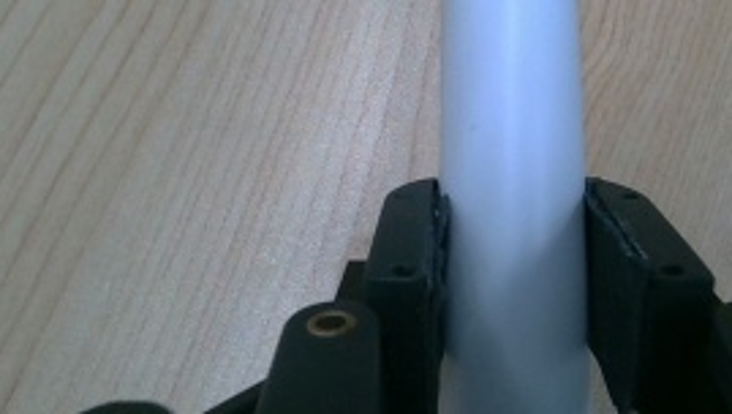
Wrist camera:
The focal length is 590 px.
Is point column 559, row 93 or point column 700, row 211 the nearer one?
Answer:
point column 559, row 93
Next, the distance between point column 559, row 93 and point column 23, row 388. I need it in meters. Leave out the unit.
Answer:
0.11
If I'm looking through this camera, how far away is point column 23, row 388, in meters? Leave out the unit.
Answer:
0.12
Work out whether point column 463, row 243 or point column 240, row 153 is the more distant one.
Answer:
point column 240, row 153
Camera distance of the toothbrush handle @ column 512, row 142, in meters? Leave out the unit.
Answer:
0.08
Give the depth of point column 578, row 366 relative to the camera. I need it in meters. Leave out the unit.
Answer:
0.08
